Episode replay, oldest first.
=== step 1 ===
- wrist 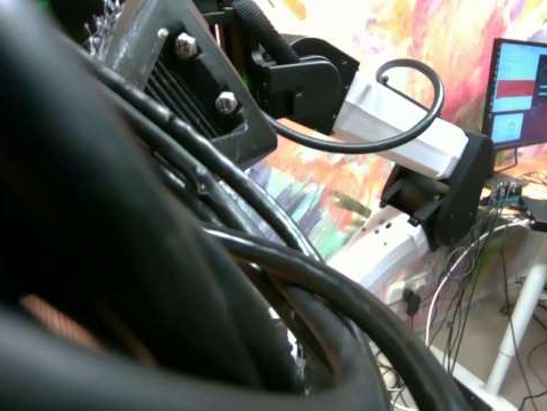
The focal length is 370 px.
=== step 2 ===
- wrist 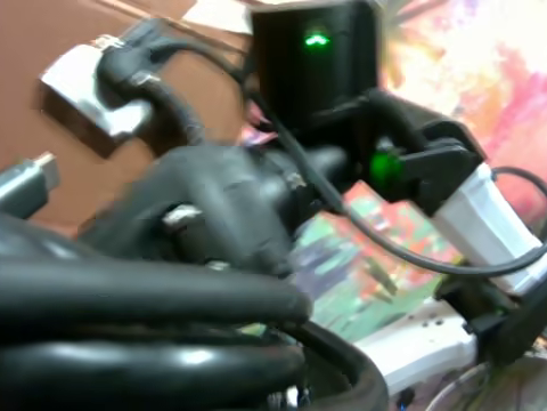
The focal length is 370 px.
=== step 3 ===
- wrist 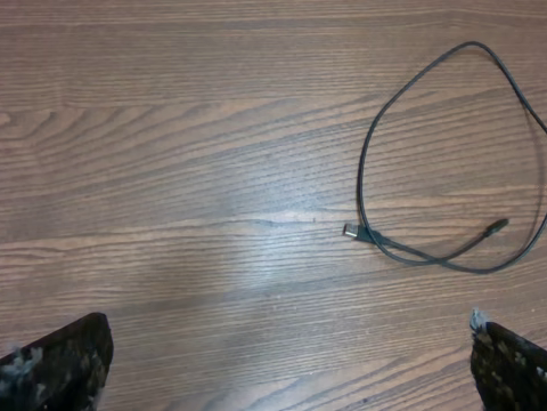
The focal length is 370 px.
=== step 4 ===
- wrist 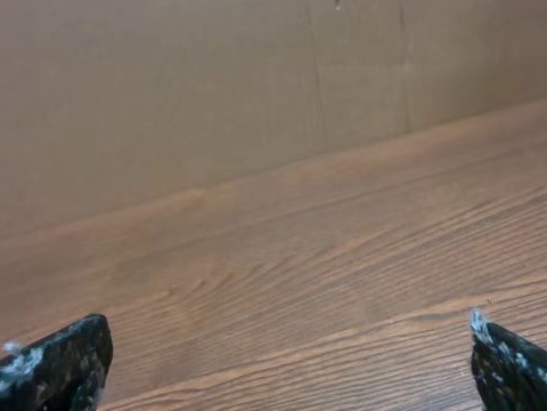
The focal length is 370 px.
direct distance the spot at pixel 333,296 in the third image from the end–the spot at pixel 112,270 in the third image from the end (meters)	1.14
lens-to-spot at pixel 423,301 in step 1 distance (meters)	1.61
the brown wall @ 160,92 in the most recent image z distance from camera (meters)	0.56
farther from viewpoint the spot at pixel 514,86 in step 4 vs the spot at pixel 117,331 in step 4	spot at pixel 514,86 in step 4
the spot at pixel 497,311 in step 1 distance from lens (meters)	1.94
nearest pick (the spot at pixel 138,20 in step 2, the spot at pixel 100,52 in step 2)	spot at pixel 100,52 in step 2
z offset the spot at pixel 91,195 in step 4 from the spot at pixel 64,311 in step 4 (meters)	0.20
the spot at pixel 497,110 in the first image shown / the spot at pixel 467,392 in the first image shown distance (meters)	1.13
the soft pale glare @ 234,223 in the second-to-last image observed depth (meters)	0.37
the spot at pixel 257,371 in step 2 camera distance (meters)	0.07
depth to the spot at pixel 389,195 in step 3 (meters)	0.39
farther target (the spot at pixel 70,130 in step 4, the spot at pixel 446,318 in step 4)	spot at pixel 70,130 in step 4
